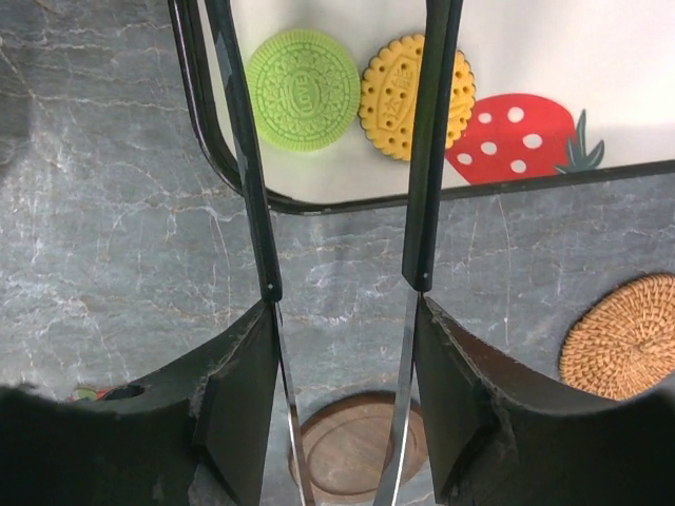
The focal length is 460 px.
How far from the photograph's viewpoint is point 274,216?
8.02 inches

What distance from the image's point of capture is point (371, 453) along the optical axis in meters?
0.278

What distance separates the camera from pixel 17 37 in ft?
0.516

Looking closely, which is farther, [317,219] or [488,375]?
[317,219]

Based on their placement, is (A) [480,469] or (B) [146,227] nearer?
(A) [480,469]

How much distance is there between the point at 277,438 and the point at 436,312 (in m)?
0.178

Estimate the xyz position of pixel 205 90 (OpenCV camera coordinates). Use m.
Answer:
(-0.046, -0.057, 0.161)

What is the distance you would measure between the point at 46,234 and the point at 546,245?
9.29 inches

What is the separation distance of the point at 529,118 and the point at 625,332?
159mm

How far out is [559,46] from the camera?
190 millimetres

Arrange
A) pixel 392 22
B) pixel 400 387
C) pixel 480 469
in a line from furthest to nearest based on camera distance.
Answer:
pixel 400 387, pixel 392 22, pixel 480 469

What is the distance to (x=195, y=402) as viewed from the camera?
2.73 inches

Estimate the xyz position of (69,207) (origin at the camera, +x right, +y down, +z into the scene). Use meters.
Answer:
(-0.108, -0.018, 0.186)

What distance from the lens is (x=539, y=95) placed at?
198 mm

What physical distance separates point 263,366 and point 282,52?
113mm

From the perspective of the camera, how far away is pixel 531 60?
0.190 m

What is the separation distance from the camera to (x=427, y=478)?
0.311 meters
